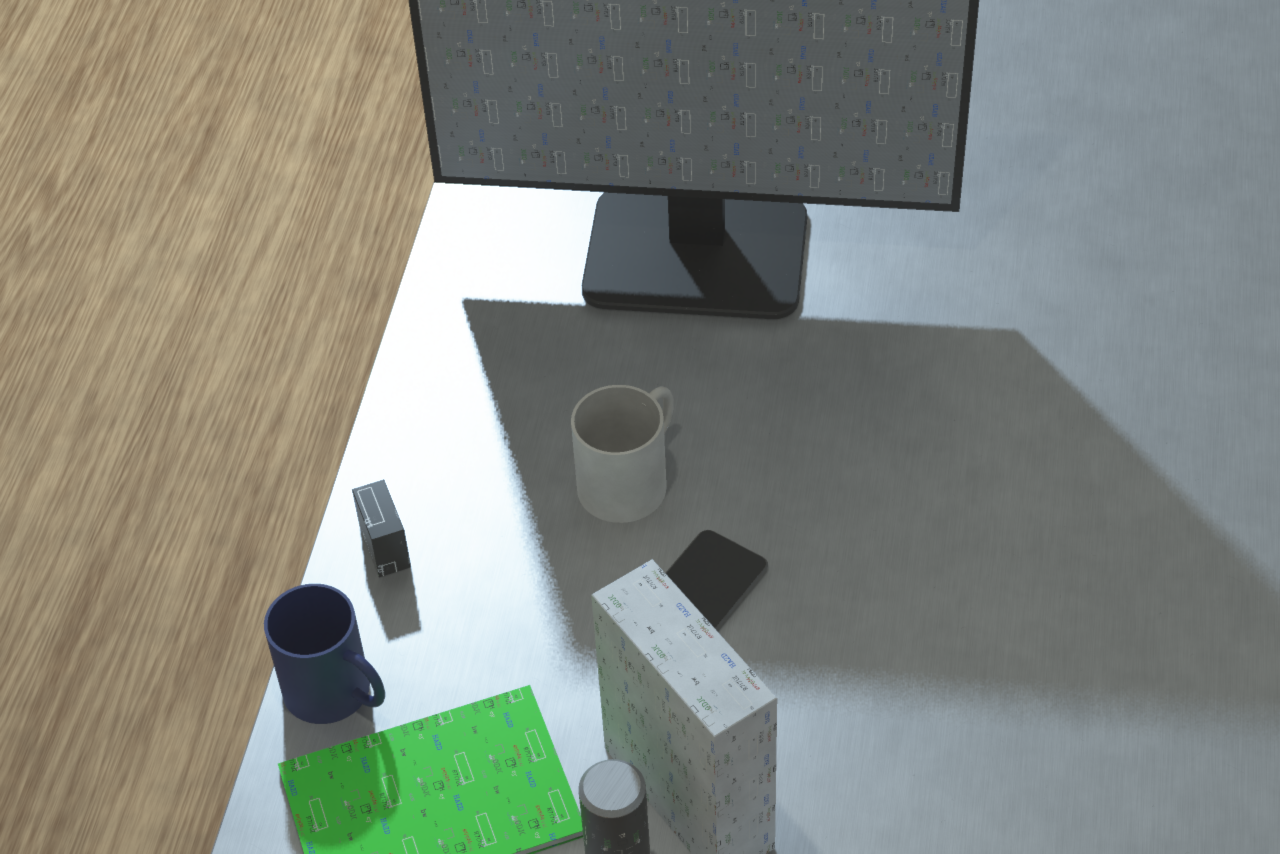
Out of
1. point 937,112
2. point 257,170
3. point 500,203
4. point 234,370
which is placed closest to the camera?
point 937,112

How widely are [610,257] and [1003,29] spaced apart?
1.833 feet

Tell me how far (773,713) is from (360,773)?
405mm

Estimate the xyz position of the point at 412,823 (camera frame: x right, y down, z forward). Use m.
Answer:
(-0.190, 0.332, 1.951)

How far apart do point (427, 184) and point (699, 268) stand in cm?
114.8

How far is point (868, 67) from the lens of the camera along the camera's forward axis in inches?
85.24

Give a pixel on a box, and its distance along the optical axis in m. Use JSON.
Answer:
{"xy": [686, 715], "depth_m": 1.777}

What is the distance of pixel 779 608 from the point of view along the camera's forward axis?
2.094m

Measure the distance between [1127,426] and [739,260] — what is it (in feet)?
1.399

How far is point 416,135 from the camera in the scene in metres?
3.498

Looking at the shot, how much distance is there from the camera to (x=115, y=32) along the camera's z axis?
12.072 ft

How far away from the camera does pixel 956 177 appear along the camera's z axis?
88.89 inches

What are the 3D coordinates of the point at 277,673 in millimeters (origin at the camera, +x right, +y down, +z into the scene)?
(-311, 212, 2003)

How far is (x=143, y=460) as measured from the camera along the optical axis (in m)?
3.102

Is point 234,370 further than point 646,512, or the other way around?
point 234,370

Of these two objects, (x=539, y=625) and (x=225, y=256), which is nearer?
(x=539, y=625)

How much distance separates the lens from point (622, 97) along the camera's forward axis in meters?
2.229

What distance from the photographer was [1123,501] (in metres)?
2.159
